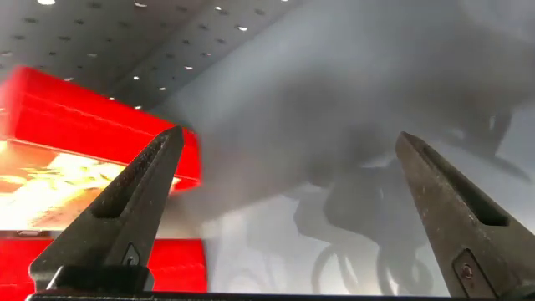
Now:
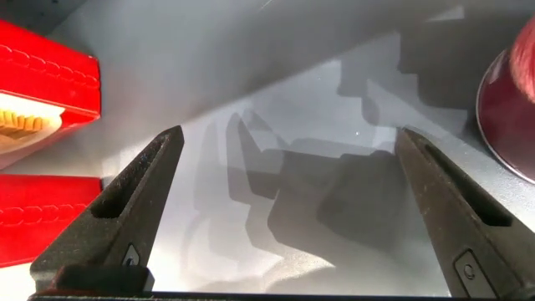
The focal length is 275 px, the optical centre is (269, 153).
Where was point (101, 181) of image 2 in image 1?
[202, 241]
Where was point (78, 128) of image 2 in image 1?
[181, 194]
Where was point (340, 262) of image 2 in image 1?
out of view
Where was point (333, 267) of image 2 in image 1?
out of view
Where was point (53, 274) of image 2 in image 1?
on the gripper
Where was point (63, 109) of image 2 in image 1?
[177, 179]
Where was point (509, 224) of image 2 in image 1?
on the gripper
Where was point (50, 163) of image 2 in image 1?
hidden
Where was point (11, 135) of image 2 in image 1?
hidden
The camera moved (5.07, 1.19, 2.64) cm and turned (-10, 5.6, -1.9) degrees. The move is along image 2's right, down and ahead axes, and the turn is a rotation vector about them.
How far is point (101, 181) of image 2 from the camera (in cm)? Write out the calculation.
Match in image 1: (202, 241)
Lens distortion: small
With the camera's turn undone = (202, 241) rotated by (10, -5.6, 1.9) degrees = (174, 189)
Shift in x = 174 - 101 = 73 px
Pixels from centre = 174 - 269 = -95 px
Depth = (focal length * move right - pixels from centre * move ahead) / shift = (275 * 5.07 - (-95) * 2.64) / 73 = (1394.25 - (-250.8)) / 73 = 1645.05 / 73 = 22.5 cm
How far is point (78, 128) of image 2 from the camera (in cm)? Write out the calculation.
Match in image 1: (181, 194)
Lens distortion: small
With the camera's turn undone = (181, 194) rotated by (10, -5.6, 1.9) degrees = (151, 143)
Shift in x = 151 - 78 = 73 px
Pixels from centre = 151 - 269 = -118 px
Depth = (focal length * move right - pixels from centre * move ahead) / shift = (275 * 5.07 - (-118) * 2.64) / 73 = (1394.25 - (-311.52)) / 73 = 1705.77 / 73 = 23.4 cm
